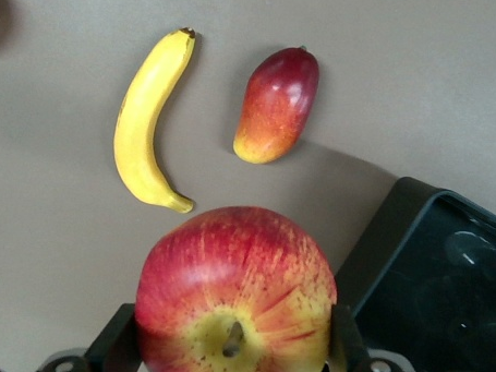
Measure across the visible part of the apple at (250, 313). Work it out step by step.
Physical size ≈ 6.4 cm
Endpoints: (137, 295), (329, 326)
Apparent size = √((329 − 137)² + (326 − 295)²) = 194 px
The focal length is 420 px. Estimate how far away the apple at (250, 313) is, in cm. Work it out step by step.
Distance from the camera = focal length × physical size ÷ apparent size = 420 × 6.4 ÷ 194 = 13.9 cm
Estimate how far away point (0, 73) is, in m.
0.45
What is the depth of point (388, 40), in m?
0.43
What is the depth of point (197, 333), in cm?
13.3
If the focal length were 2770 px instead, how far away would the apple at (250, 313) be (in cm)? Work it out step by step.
Distance from the camera = focal length × physical size ÷ apparent size = 2770 × 6.4 ÷ 194 = 91.4 cm
